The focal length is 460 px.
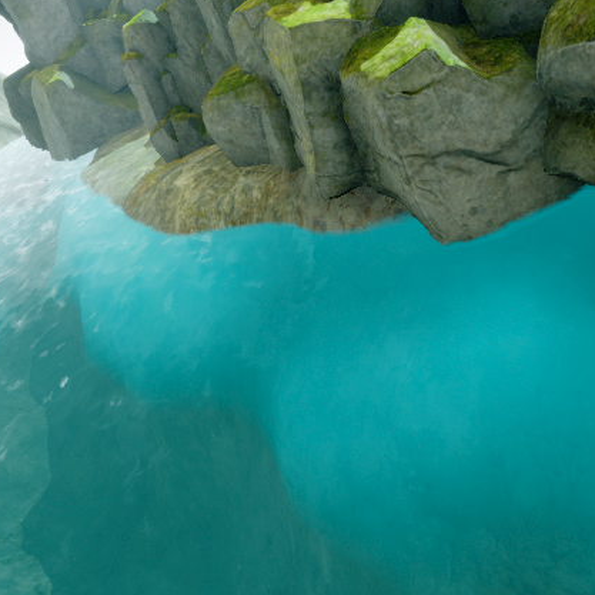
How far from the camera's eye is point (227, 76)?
570 inches

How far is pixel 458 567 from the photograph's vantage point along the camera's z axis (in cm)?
942

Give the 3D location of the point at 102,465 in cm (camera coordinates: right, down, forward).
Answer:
(-764, 654, 2030)

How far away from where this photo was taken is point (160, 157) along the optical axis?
24.2 meters

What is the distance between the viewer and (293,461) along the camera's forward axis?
11585 mm

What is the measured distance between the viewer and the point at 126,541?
1886 centimetres

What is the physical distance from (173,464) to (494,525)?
11.8m

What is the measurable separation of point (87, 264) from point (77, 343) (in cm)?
641

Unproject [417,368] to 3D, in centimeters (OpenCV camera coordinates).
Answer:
(256, 146, 963)

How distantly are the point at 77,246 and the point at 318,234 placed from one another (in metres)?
16.3

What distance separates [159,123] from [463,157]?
16750 mm

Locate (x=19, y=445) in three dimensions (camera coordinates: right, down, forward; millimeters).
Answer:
(-11171, 5848, 21030)

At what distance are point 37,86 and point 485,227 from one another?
35744 mm

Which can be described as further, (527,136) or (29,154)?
(29,154)

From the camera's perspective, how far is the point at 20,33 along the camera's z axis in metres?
33.7

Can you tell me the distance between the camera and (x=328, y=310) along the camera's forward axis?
1234 centimetres

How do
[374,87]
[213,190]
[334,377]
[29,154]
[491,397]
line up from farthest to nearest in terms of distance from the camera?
[29,154] → [213,190] → [334,377] → [491,397] → [374,87]

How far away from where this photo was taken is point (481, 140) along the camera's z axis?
8.39m

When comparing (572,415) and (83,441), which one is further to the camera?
(83,441)

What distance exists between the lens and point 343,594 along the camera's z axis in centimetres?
1123

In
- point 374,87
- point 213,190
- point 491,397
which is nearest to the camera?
point 374,87

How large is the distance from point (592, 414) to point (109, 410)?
59.0 feet

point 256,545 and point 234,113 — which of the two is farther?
point 256,545
